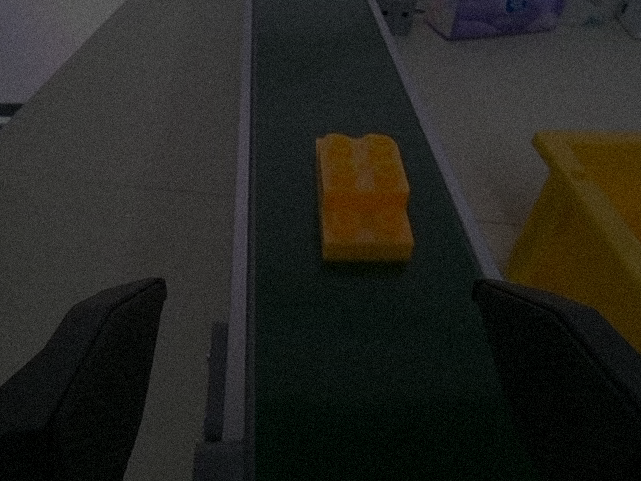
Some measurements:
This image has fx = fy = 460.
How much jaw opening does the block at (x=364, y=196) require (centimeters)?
Probably around 3.0 cm.

